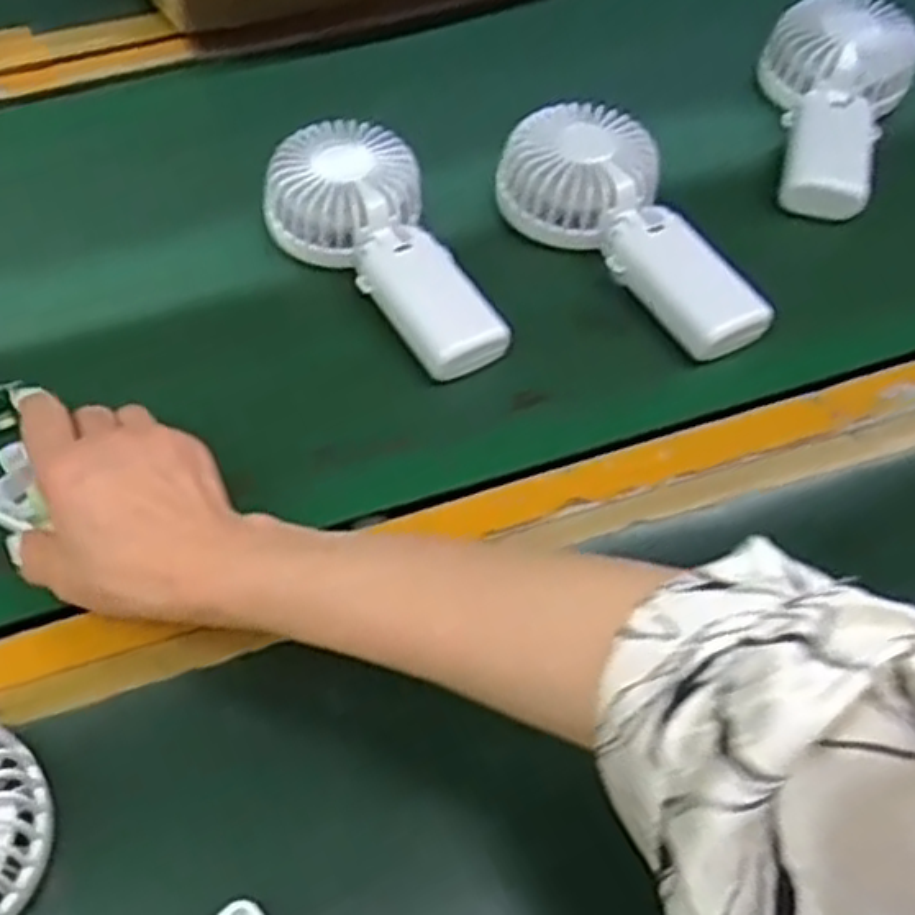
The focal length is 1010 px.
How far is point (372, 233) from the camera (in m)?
0.528
